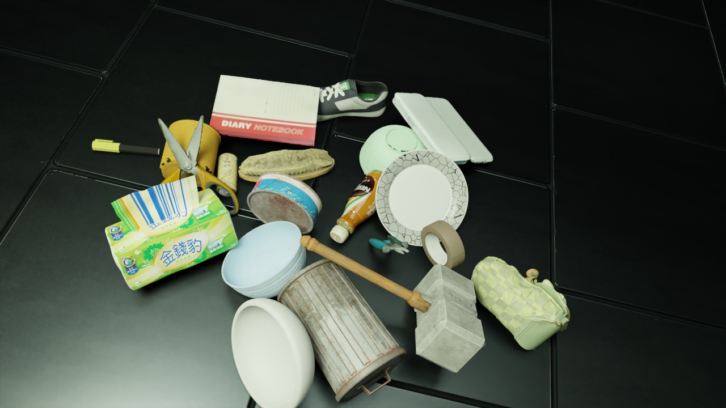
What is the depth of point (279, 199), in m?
0.93
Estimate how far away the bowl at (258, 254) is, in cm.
89.9
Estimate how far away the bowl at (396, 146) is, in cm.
109.0
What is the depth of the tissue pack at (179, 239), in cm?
87.6
